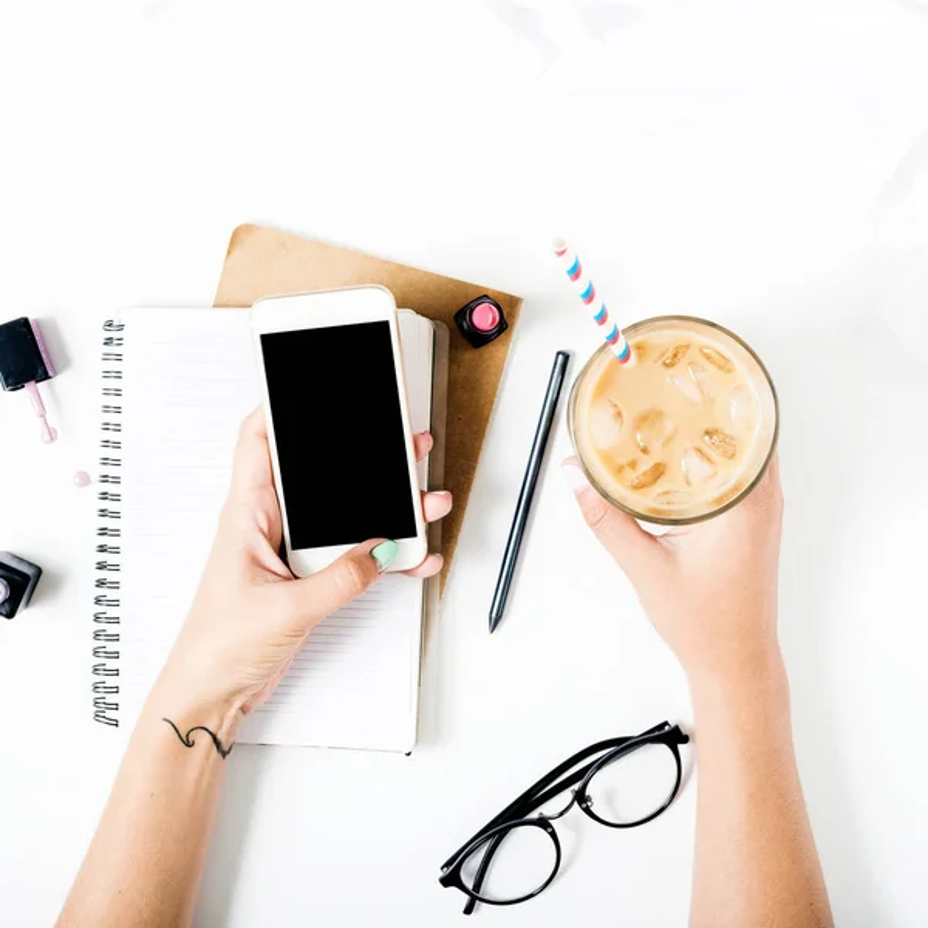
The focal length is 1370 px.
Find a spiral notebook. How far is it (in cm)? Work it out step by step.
Position in the image: (180, 517)
Edges: (127, 313), (341, 746)
Apparent size = √((341 - 127)² + (746 - 313)²) = 483 px
Physical size ≈ 24.7 cm
Depth = focal length × physical size / apparent size = 1370 × 24.7 / 483 = 70.1 cm
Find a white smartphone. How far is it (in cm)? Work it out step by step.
Position in the image: (339, 426)
Edges: (320, 293), (388, 568)
Apparent size = √((388 - 320)² + (568 - 293)²) = 283 px
Physical size ≈ 13.4 cm
Depth = focal length × physical size / apparent size = 1370 × 13.4 / 283 = 64.9 cm
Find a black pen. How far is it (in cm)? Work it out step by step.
Position in the image: (528, 487)
Edges: (491, 633), (565, 351)
Apparent size = √((565 - 491)² + (633 - 351)²) = 292 px
Physical size ≈ 14.6 cm
Depth = focal length × physical size / apparent size = 1370 × 14.6 / 292 = 68.5 cm
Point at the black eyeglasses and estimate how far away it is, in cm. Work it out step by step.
Position in the image: (593, 797)
Edges: (444, 887), (685, 735)
Apparent size = √((685 - 444)² + (887 - 735)²) = 285 px
Physical size ≈ 14.5 cm
Depth = focal length × physical size / apparent size = 1370 × 14.5 / 285 = 69.7 cm
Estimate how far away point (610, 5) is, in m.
0.687
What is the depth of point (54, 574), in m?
0.716
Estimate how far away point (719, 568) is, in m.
0.641
